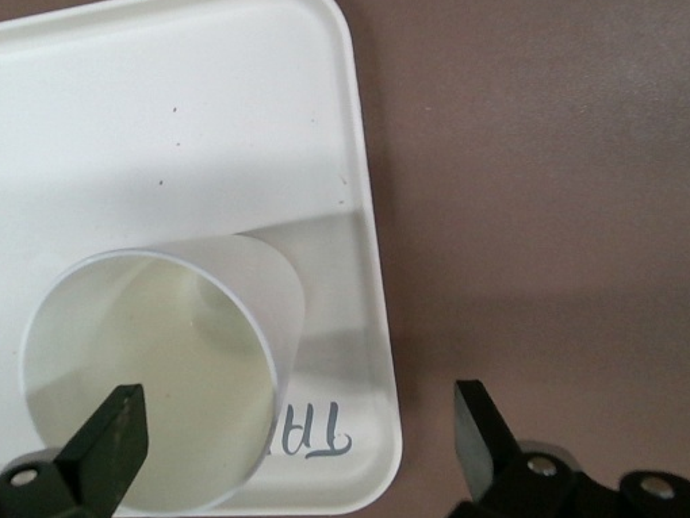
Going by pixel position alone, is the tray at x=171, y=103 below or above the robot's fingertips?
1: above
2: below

1: above

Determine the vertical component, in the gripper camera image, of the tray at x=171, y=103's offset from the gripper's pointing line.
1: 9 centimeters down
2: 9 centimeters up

2: 9 centimeters up

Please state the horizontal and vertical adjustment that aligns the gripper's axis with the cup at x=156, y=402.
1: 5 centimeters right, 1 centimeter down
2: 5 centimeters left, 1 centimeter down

2: 5 centimeters left, 1 centimeter down

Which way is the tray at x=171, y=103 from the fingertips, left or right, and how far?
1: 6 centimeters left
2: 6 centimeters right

1: 6 centimeters left

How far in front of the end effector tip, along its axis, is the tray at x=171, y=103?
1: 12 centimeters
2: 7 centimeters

2: 7 centimeters

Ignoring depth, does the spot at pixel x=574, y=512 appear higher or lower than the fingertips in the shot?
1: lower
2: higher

1: lower

